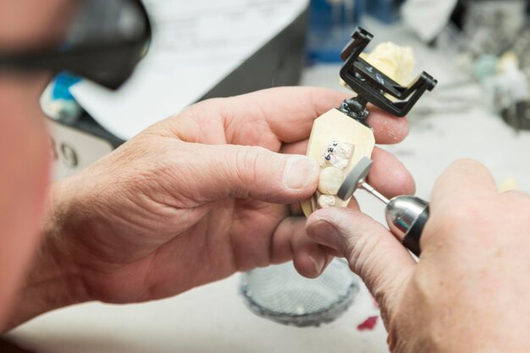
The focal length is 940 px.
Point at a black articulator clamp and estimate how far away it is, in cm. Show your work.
Pixel: (376, 83)
Opposite edges: (340, 57), (411, 107)
Apparent span = sqrt((411 - 340)^2 + (107 - 57)^2) = 87 px
True span ≈ 4.1 cm
Distance = focal length * true span / apparent span = 940 * 4.1 / 87 = 44.3 cm
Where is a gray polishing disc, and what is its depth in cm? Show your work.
Pixel: (355, 178)
Opposite edges: (339, 198), (369, 158)
Apparent span = sqrt((369 - 339)^2 + (198 - 158)^2) = 50 px
True span ≈ 2.2 cm
Distance = focal length * true span / apparent span = 940 * 2.2 / 50 = 41.4 cm
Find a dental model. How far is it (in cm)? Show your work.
Pixel: (353, 113)
Opposite edges: (306, 214), (397, 46)
Apparent span = sqrt((397 - 306)^2 + (214 - 46)^2) = 191 px
True span ≈ 9.0 cm
Distance = focal length * true span / apparent span = 940 * 9.0 / 191 = 44.3 cm
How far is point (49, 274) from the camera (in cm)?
51.7
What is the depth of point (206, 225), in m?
0.520
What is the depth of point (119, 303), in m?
0.521
